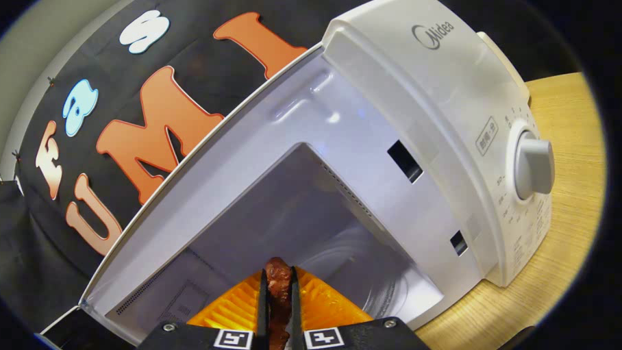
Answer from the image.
- Point x=201, y=317 — depth?
- 6.8 cm
- Of point x=176, y=118 and point x=337, y=328, which lies nearer to the camera?
- point x=337, y=328
- Of point x=316, y=295 and point x=393, y=82, which lies nearer to the camera?
- point x=393, y=82
- Tell me how far into the scene point x=235, y=318 sits, measured from the camera.
- 7.2 cm
- Kindly provide the distance between point x=393, y=82 and point x=316, y=295.
- 11.6 cm
- Calculate the distance from point x=235, y=318 to point x=201, y=317.
- 1.6 cm
- How far is point x=131, y=144 from where the picture was taken?
- 41.6 cm
- So how far is point x=131, y=144 from point x=337, y=328?
- 60.9 cm
